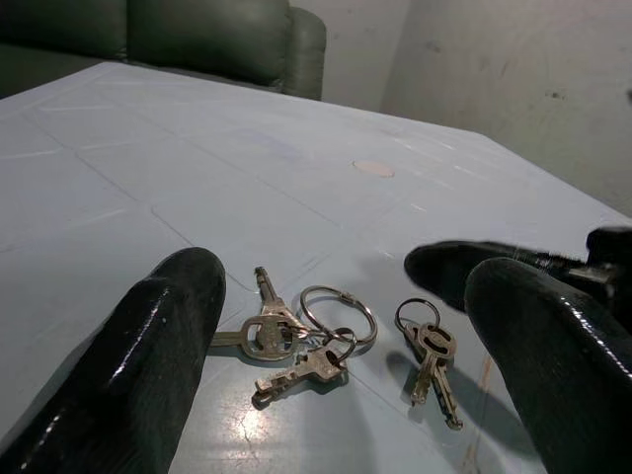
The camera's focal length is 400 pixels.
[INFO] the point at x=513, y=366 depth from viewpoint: 8.4cm
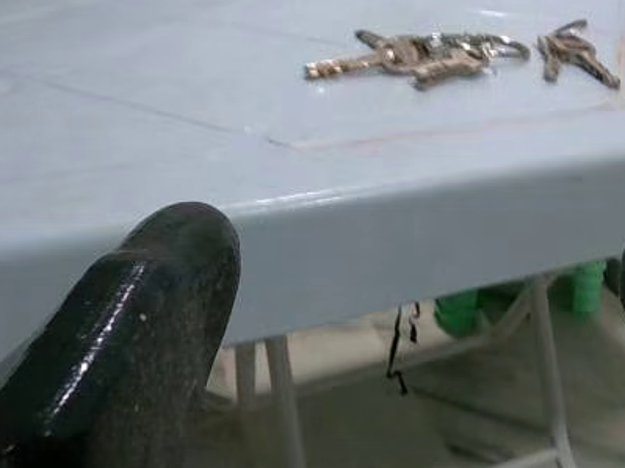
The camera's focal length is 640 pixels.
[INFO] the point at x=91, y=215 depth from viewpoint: 17.4cm
